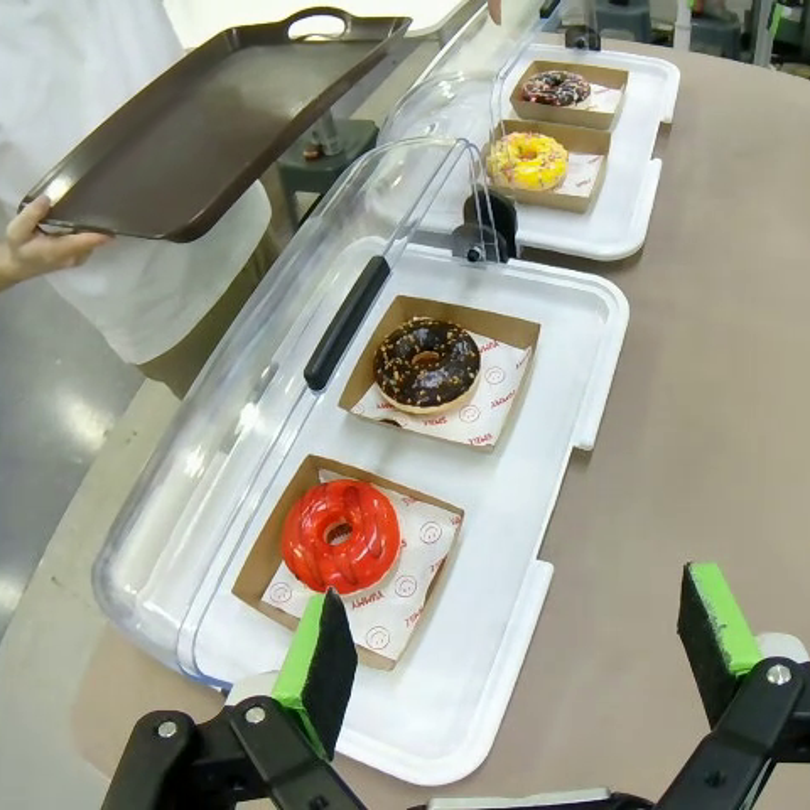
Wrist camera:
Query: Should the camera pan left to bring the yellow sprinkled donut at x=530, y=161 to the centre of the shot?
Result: No
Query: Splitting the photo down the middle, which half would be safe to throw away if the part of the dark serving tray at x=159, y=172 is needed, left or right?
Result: Right
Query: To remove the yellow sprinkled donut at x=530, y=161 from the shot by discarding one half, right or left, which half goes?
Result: Right
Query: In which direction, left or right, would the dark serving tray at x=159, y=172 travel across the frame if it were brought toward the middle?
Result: Right
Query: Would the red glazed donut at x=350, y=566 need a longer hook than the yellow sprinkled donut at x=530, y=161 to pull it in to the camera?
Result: No
